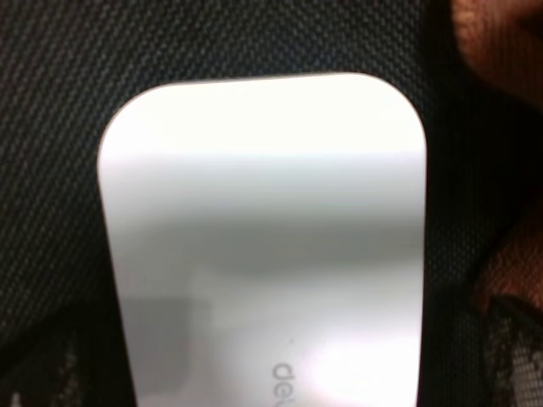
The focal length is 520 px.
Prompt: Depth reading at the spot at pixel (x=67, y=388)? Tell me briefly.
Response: 11.4 cm.

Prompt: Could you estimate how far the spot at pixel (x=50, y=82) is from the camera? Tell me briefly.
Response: 10.8 cm, roughly.

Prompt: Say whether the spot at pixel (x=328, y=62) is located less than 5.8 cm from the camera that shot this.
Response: No

